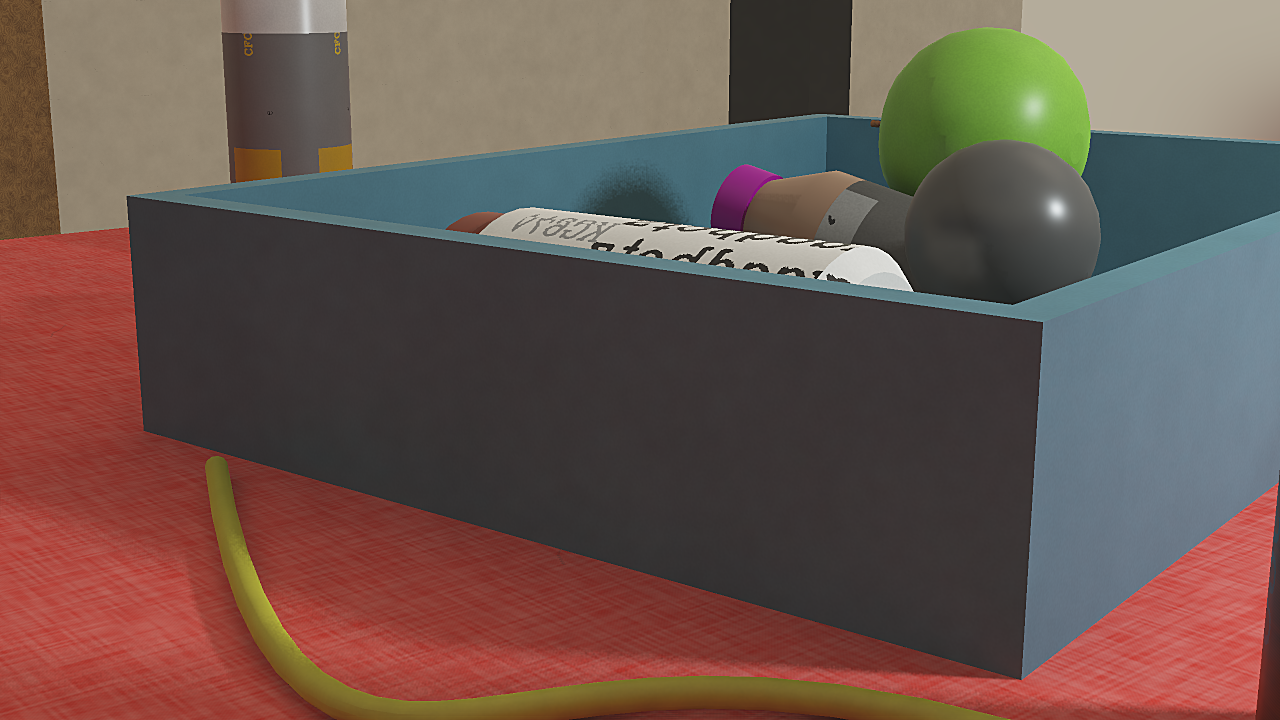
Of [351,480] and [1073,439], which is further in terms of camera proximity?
[351,480]

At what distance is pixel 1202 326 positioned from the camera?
1.261 feet

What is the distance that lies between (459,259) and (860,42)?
516.9cm

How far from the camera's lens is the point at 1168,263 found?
37.4 cm

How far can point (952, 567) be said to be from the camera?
0.332 meters

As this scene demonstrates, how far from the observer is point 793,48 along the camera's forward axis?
10.390 feet

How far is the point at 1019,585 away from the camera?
323 mm

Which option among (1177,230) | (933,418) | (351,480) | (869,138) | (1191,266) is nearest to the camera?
(933,418)

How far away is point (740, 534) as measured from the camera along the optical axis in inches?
14.38

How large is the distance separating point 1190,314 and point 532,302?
0.516 feet

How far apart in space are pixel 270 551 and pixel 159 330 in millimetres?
122

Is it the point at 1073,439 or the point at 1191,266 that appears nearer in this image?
the point at 1073,439

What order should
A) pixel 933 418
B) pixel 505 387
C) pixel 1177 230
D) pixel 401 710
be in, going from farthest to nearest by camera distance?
1. pixel 1177 230
2. pixel 505 387
3. pixel 933 418
4. pixel 401 710

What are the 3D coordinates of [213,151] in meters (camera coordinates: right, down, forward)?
(-1.063, -0.520, 3.977)

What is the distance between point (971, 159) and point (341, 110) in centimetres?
40.7

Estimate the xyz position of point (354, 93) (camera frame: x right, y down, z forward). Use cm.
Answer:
(-75.2, -70.2, 420.2)

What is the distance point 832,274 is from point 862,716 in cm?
12.7

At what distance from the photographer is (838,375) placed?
34.1cm

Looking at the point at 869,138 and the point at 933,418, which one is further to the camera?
the point at 869,138

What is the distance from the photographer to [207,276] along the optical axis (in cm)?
47.2

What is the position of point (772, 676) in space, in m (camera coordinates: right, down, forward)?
(0.027, 0.065, 0.328)

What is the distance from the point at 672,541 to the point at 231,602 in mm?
103

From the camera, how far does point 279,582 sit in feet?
1.245
